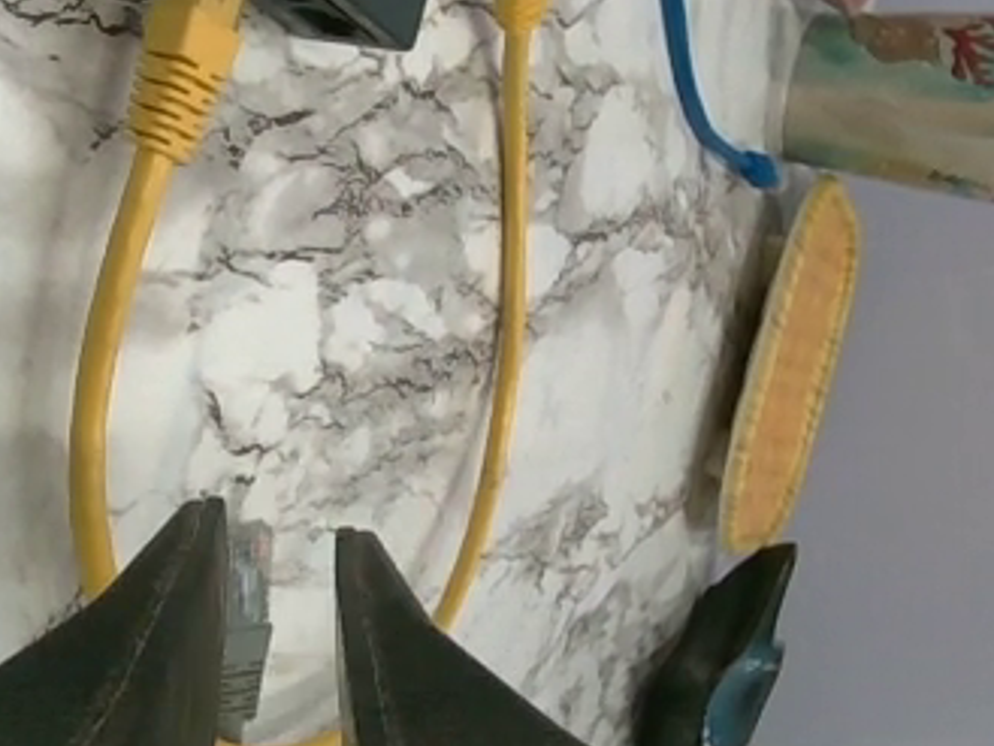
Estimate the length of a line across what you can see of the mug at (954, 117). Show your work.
Physical span ~ 8.0 cm
Edges: (942, 190), (973, 17)
Span in pixels = sqrt((973 - 942)**2 + (190 - 17)**2) = 176 px
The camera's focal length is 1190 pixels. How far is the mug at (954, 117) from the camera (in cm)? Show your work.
Depth = focal length * physical span / span in pixels = 1190 * 8.0 / 176 = 54.1 cm
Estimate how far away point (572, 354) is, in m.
0.398
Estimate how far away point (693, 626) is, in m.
0.650
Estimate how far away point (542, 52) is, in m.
0.320
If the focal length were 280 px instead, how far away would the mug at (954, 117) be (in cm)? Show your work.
Depth = focal length * physical span / span in pixels = 280 * 8.0 / 176 = 12.7 cm
